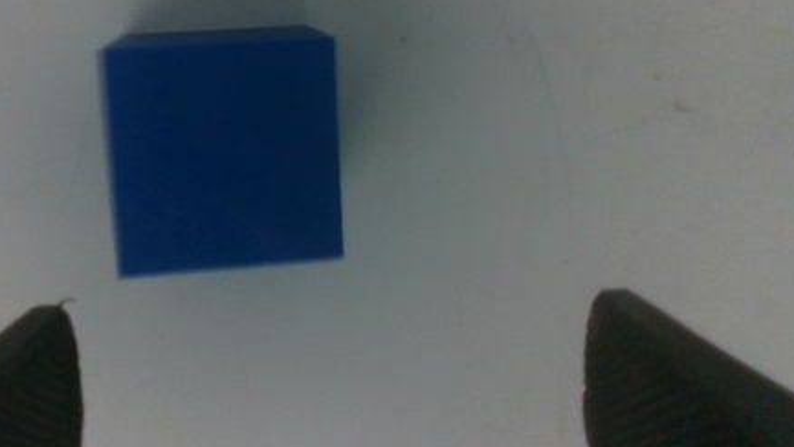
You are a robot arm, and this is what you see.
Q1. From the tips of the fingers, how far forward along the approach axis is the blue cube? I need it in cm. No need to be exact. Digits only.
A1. 6

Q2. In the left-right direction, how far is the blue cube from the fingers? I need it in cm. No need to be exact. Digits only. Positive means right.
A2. -2

